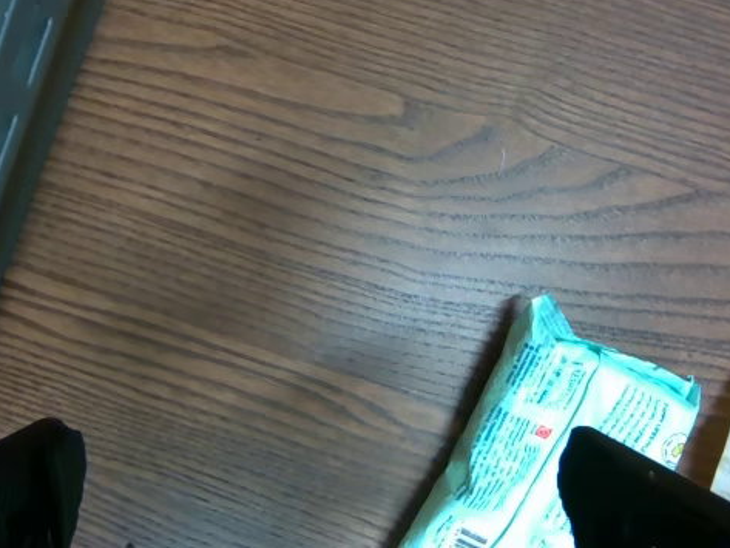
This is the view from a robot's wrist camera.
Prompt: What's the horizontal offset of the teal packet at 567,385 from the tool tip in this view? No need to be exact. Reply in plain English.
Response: I need to move sideways to line up with the teal packet at 567,385, and the move is 4 in right.

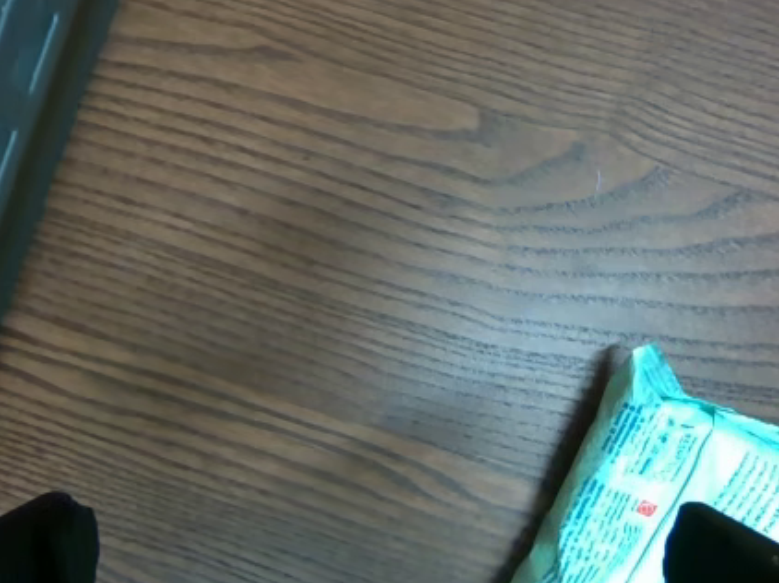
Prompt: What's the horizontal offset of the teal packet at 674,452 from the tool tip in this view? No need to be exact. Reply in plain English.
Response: I need to move sideways to line up with the teal packet at 674,452, and the move is 4 in right.

